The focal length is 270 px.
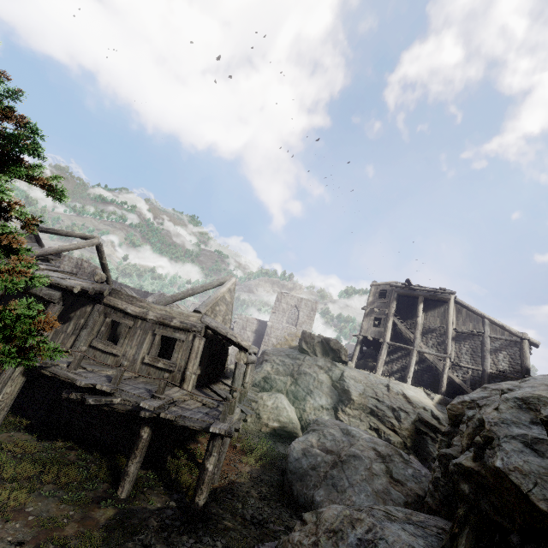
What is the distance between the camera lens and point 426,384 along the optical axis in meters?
23.3

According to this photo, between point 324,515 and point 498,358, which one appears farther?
point 498,358

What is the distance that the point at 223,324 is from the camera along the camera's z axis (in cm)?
1739

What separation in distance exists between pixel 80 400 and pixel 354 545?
320 inches

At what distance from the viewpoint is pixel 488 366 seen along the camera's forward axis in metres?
21.8

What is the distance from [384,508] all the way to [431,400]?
17.7m

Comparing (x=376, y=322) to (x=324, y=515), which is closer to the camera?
(x=324, y=515)

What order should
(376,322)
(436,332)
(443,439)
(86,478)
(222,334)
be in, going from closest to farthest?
(443,439) → (86,478) → (222,334) → (436,332) → (376,322)

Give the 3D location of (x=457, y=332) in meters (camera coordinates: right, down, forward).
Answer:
(16.02, 5.12, 23.91)

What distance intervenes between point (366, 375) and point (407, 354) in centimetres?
707

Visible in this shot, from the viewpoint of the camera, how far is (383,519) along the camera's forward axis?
4.46 m

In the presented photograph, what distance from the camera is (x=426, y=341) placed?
2475 cm

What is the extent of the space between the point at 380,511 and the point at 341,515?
81cm

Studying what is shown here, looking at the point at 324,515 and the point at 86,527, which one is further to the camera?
the point at 86,527

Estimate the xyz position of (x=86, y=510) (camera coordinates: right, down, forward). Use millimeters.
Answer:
(-4764, 6001, 6945)

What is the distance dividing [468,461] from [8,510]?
9.83 m

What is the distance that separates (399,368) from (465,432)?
21010 mm

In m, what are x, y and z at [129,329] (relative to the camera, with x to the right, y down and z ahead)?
(-6.20, 2.37, 11.77)

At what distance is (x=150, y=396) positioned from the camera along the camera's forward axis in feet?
29.5

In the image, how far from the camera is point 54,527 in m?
6.25

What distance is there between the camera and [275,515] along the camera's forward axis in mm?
8984

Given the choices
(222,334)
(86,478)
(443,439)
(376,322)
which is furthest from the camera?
(376,322)

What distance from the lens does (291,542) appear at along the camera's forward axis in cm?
435
